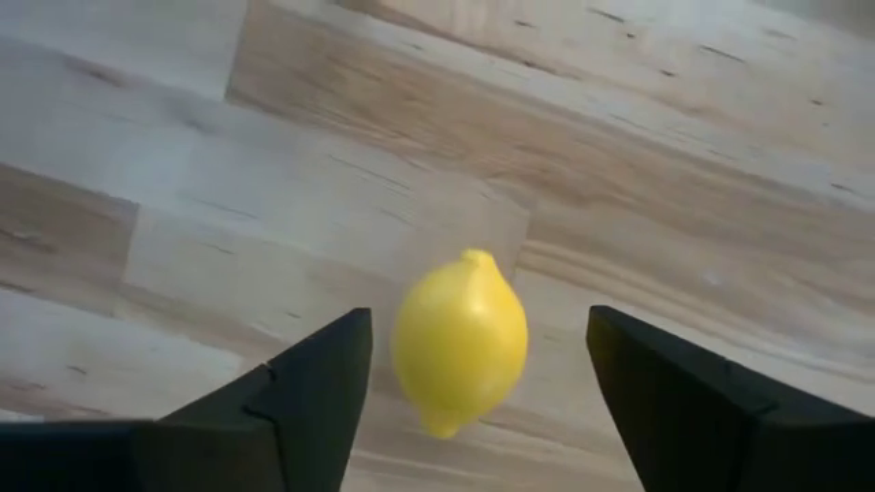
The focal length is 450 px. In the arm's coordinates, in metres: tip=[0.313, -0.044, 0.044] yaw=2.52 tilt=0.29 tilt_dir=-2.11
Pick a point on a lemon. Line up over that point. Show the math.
Lemon: at (458, 342)
Spot straight below the gripper: (484, 304)
Offset right in the picture: about -0.008 m
Offset up in the picture: about -0.011 m
Picture right, in the arm's axes = (cos(yaw), sin(yaw)) = (cos(2.52), sin(2.52)) = (-0.813, 0.582)
Picture up, in the arm's axes = (-sin(yaw), cos(yaw)) = (-0.582, -0.813)
Move = offset right * picture right + offset up * picture up = -0.008 * (-0.813, 0.582) + (-0.011) * (-0.582, -0.813) = (0.013, 0.004) m
New position = tip + move = (0.313, -0.044) + (0.013, 0.004) = (0.326, -0.040) m
Length of the move = sqrt(0.013^2 + 0.004^2) = 0.014 m
Lined up before moving (within 0.02 m)? 0.014 < 0.02, so yes
